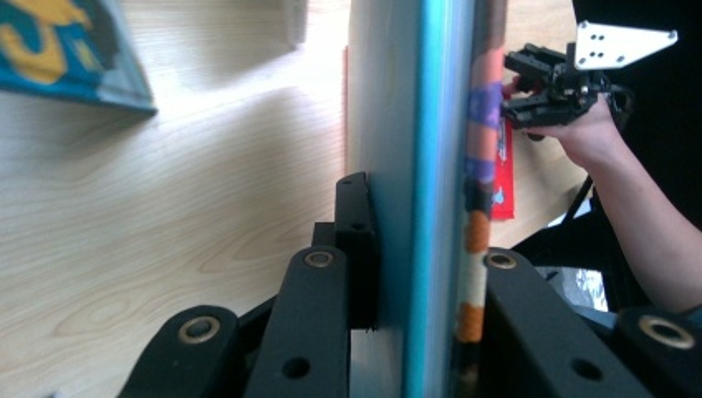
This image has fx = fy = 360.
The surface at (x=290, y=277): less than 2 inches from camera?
no

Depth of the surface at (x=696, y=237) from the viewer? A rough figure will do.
16 inches

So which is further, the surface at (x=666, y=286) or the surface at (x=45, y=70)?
the surface at (x=666, y=286)

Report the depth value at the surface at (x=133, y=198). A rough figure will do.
10 inches

